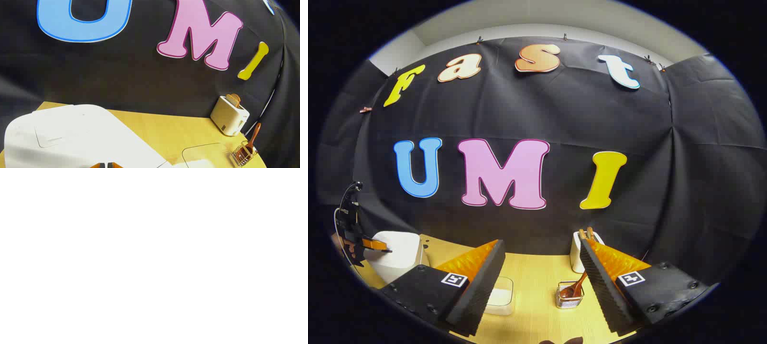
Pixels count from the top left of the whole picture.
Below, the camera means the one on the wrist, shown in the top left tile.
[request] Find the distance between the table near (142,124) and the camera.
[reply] about 0.597 meters
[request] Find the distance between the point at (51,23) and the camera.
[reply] about 0.313 meters
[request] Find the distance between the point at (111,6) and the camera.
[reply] about 0.349 meters
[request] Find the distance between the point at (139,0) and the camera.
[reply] about 0.364 meters
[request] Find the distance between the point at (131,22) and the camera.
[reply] about 0.396 meters
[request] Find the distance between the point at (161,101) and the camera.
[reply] about 0.632 meters
